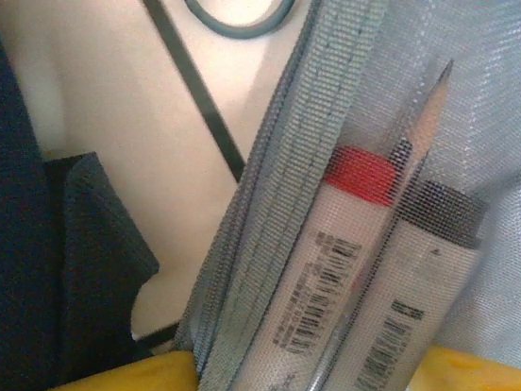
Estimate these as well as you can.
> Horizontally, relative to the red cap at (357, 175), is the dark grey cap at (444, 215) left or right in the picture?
Right.
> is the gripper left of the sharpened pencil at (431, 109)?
Yes.
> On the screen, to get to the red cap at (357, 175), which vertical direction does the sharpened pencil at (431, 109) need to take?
Down.
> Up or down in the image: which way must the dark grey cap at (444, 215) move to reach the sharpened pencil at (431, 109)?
Up.
